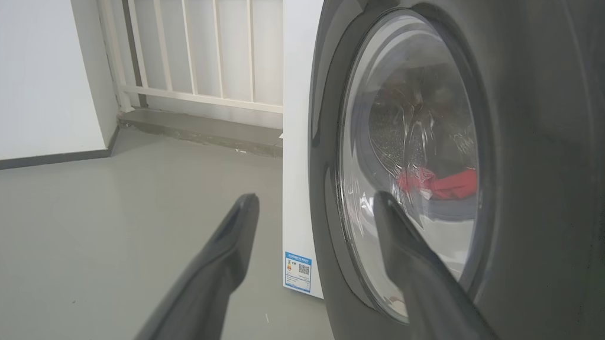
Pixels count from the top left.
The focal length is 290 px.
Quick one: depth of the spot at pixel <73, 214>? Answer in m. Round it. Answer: 1.06 metres
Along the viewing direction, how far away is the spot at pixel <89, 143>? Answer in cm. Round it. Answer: 147 centimetres
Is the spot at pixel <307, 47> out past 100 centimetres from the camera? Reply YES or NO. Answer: NO
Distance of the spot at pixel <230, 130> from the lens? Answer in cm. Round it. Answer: 150 centimetres
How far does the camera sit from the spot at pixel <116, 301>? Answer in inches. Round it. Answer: 28 inches
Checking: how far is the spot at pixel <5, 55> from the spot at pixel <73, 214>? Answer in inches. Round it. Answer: 34 inches
